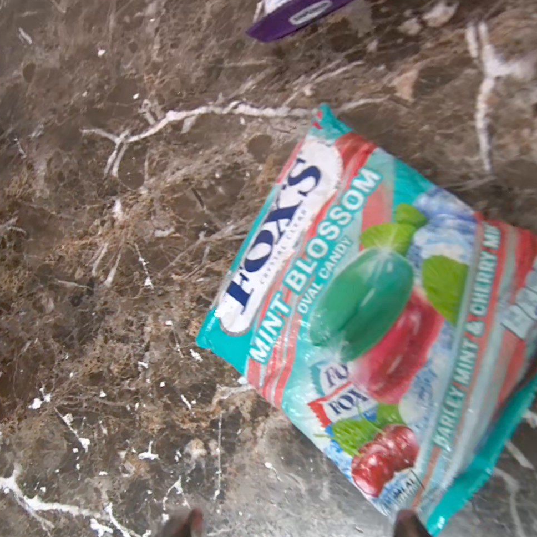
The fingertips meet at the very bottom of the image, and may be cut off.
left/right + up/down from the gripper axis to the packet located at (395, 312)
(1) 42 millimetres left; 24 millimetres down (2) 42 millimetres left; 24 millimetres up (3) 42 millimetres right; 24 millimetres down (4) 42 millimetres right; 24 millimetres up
(4) 42 millimetres right; 24 millimetres up

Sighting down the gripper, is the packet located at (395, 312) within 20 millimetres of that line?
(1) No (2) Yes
(1) No

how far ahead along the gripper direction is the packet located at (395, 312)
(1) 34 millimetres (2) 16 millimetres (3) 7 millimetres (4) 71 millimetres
(4) 71 millimetres

